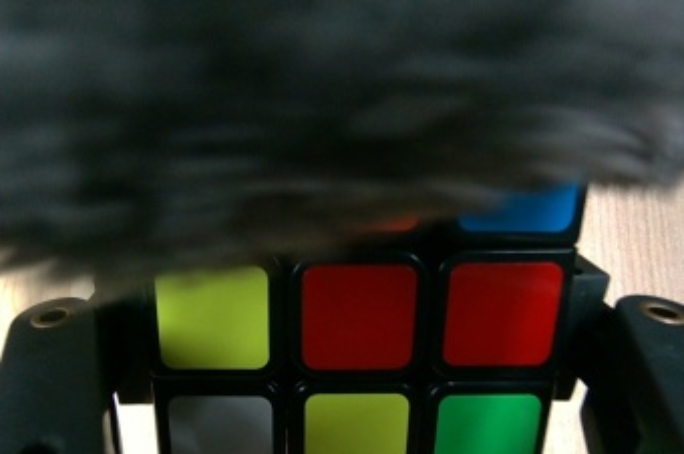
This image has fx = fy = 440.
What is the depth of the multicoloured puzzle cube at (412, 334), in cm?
6.7
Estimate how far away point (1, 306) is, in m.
0.19
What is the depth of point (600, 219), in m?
0.15
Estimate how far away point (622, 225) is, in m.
0.15
